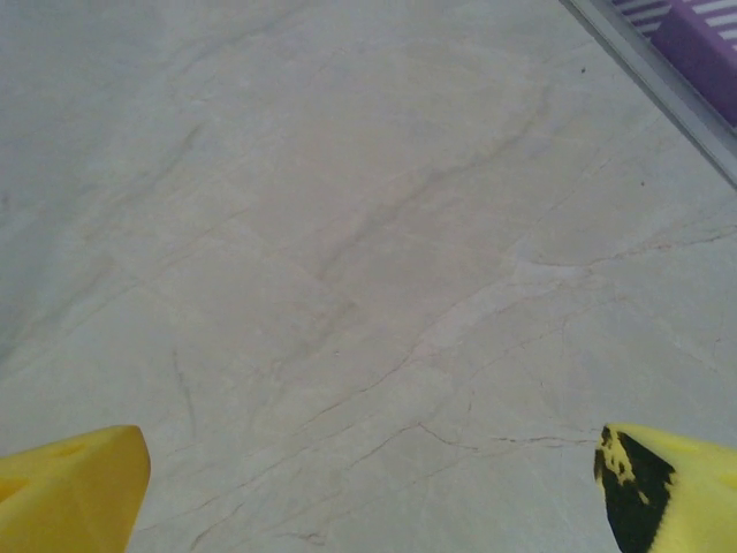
**Question:** Distance from point (x=101, y=256) to point (x=635, y=421), in m?
**Answer:** 0.279

**Question:** How far is it from point (x=328, y=112) over to point (x=670, y=389), in m?
**Answer:** 0.228

**Question:** Point (x=20, y=281) and point (x=557, y=61): distance, in m?
**Answer:** 0.335

**Question:** Work out how far point (x=557, y=61) is from the camera's viewpoint. Use m.
**Answer:** 0.268

